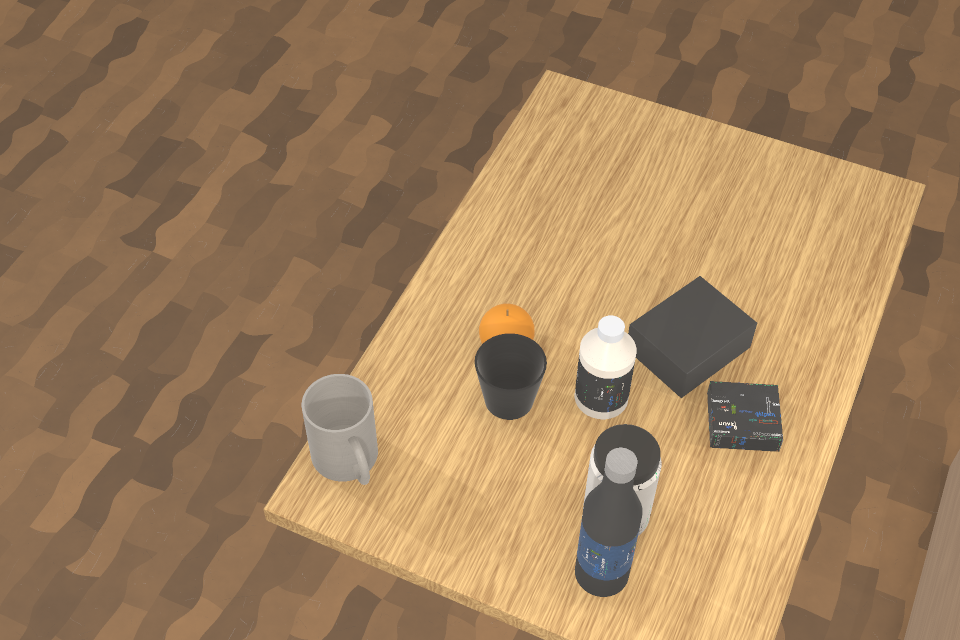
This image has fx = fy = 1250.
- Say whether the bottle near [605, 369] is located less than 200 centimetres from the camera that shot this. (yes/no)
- Yes
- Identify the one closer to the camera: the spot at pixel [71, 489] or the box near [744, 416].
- The box near [744, 416]
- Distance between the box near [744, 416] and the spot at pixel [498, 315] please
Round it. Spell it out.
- Thirty-two centimetres
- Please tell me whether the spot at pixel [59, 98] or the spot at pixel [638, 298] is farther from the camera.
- The spot at pixel [59, 98]
